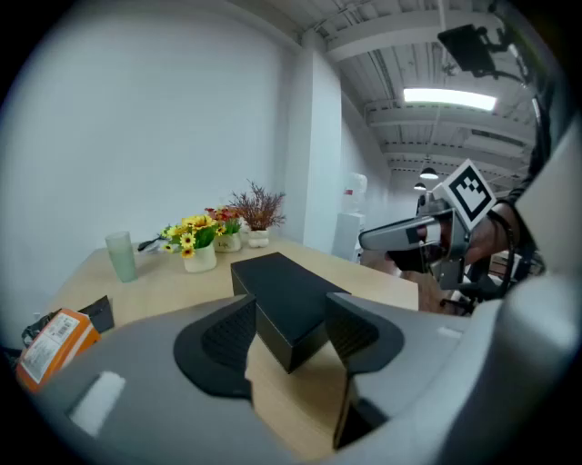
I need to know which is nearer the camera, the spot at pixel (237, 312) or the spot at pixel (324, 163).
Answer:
the spot at pixel (237, 312)
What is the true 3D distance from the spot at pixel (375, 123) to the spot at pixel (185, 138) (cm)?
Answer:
~347.8cm
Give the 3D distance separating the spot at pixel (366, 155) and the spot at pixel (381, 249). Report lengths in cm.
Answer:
~341.6cm
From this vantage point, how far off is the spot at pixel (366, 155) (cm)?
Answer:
~265.5cm
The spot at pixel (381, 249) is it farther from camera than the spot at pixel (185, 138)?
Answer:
no
